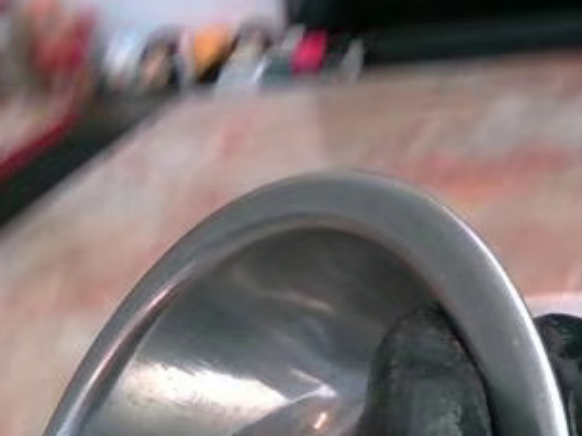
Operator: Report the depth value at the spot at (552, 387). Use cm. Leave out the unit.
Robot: 6.8
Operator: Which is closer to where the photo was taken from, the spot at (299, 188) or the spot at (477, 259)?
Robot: spot at (477, 259)
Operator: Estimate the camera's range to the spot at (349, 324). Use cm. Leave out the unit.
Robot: 13.5
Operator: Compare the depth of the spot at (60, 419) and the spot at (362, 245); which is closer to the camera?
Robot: spot at (362, 245)
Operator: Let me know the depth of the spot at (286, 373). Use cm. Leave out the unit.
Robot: 14.8
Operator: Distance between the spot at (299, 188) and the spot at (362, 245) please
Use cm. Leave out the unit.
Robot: 1.7
